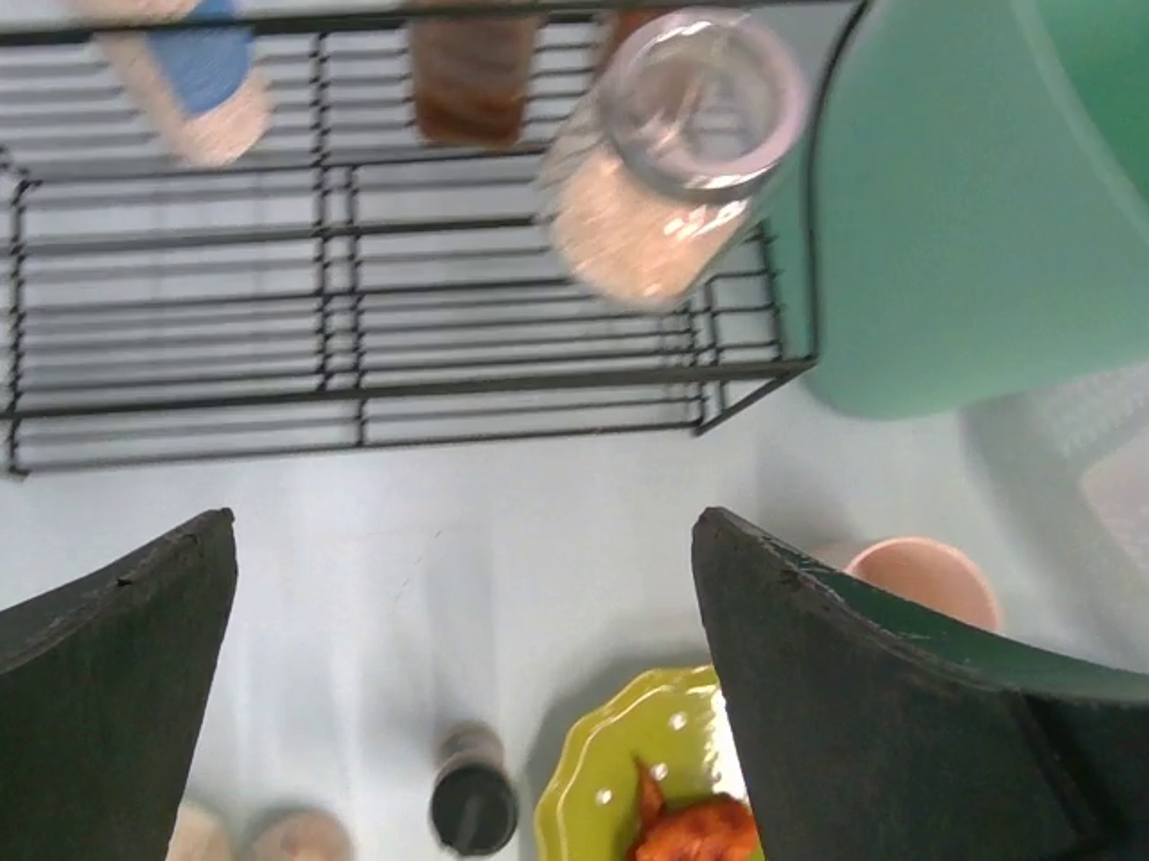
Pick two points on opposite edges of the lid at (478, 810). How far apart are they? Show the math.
Real span ≈ 3.9 cm
Opposite edges: (431, 810), (517, 810)
Span in the image = 517 - 431 = 86 px
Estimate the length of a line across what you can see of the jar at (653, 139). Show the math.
Real span ≈ 7.6 cm
Opposite edges: (590, 93), (757, 214)
Span in the image = √((757 - 590)² + (214 - 93)²) = 206 px
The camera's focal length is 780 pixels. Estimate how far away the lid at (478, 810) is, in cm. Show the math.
Depth = focal length × real span / span in the image = 780 × 3.9 / 86 = 35.4 cm
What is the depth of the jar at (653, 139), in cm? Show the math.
Depth = focal length × real span / span in the image = 780 × 7.6 / 206 = 28.8 cm
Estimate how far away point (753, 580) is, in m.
0.117
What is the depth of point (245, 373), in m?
0.489
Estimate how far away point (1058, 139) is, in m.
0.255
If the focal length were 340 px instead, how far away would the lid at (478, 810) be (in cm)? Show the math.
Depth = focal length × real span / span in the image = 340 × 3.9 / 86 = 15.4 cm
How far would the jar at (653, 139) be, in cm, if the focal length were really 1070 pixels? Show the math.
Depth = focal length × real span / span in the image = 1070 × 7.6 / 206 = 39.5 cm
